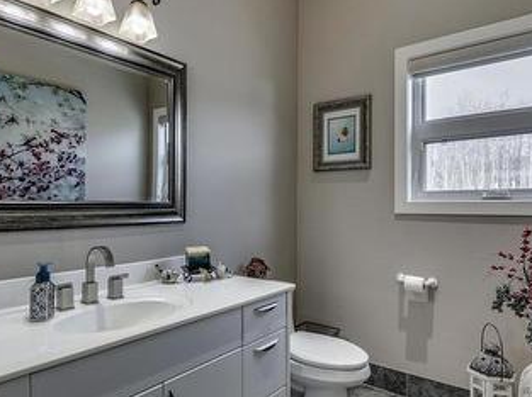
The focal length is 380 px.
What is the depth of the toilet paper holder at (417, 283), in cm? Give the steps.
Edge pixels: (396, 280), (438, 286)
Physical size ~ 23.4 cm
Size in pixels = sqrt((438 - 396)**2 + (286 - 280)**2) = 42 px
Depth = focal length * physical size / size in pixels = 380 * 23.4 / 42 = 211.7 cm
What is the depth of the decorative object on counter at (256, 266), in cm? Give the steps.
Edge pixels: (243, 268), (269, 268)
Physical size ~ 14.8 cm
Size in pixels = 269 - 243 = 26 px
Depth = focal length * physical size / size in pixels = 380 * 14.8 / 26 = 216.3 cm
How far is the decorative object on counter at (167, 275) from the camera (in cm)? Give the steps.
Edge pixels: (157, 274), (183, 277)
Physical size ~ 11.9 cm
Size in pixels = sqrt((183 - 157)**2 + (277 - 274)**2) = 26 px
Depth = focal length * physical size / size in pixels = 380 * 11.9 / 26 = 173.9 cm
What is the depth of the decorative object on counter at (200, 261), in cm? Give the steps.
Edge pixels: (197, 245), (197, 272)
Physical size ~ 13.4 cm
Size in pixels = 272 - 245 = 27 px
Depth = focal length * physical size / size in pixels = 380 * 13.4 / 27 = 188.6 cm
